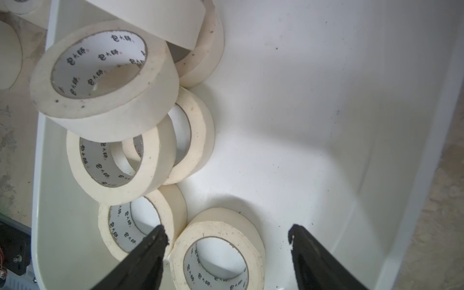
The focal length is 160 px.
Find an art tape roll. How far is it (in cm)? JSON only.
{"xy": [112, 117], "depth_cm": 12.5}
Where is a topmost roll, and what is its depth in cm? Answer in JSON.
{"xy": [171, 19], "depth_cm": 12.5}
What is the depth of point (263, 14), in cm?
20.4
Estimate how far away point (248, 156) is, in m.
0.216
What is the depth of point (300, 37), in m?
0.197
